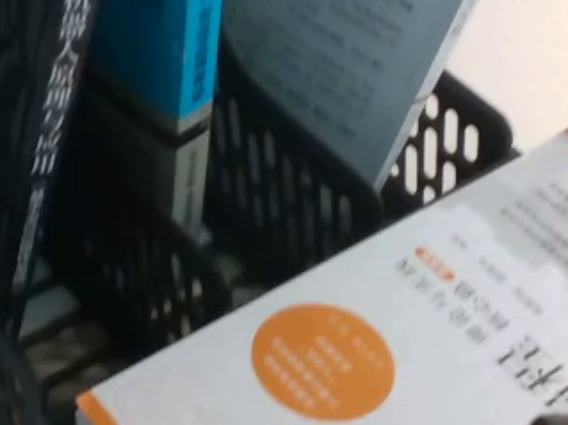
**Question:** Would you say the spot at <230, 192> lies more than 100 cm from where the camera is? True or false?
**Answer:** False.

